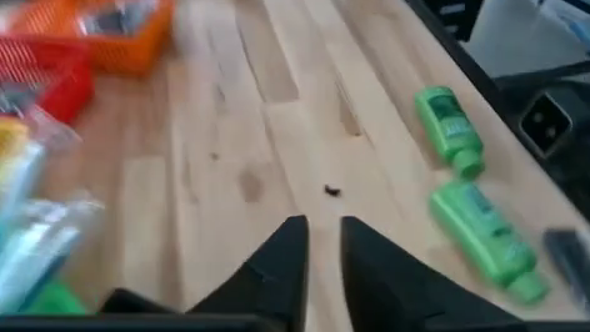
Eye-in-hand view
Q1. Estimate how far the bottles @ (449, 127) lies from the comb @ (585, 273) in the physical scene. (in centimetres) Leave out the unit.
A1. 15.2

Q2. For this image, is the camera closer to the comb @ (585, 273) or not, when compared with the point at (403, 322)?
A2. No.

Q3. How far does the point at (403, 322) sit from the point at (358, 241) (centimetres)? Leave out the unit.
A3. 2.6

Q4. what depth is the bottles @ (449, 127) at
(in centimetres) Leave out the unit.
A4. 36.5

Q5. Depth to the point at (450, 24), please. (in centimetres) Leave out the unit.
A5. 77.6

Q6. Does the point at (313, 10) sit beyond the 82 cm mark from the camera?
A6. No.

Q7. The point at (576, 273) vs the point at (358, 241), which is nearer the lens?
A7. point at (358, 241)

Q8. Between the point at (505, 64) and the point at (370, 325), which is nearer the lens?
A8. point at (370, 325)

